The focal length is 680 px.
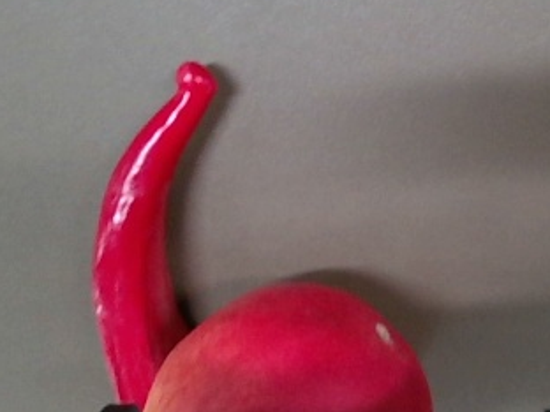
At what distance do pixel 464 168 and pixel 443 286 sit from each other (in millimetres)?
39

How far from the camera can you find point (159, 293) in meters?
0.221

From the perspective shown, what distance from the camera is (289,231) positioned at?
0.721 feet

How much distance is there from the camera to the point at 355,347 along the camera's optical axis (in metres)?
0.174

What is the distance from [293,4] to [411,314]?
0.338ft

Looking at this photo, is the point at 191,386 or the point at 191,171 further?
the point at 191,171

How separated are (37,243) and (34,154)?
0.031 meters

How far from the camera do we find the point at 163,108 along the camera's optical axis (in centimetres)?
21.1

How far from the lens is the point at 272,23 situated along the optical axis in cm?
20.3

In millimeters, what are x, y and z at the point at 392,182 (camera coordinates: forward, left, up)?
(206, -36, 7)

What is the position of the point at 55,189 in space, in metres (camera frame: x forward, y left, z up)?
(0.237, 0.070, 0.006)

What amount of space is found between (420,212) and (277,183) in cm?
4.5

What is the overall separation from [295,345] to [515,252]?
0.251 feet

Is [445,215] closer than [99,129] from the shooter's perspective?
Yes

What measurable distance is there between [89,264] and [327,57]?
4.22 inches

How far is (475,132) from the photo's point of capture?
194 millimetres

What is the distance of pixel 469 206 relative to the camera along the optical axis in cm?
20.1

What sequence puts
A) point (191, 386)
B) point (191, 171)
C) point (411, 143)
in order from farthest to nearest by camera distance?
point (191, 171) → point (411, 143) → point (191, 386)

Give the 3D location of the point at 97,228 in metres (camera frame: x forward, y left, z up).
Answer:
(0.236, 0.057, -0.007)

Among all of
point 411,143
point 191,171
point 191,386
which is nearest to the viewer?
point 191,386

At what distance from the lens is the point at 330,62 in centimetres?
20.1

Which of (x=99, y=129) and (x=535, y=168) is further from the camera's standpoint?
(x=99, y=129)

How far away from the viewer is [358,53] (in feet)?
0.649
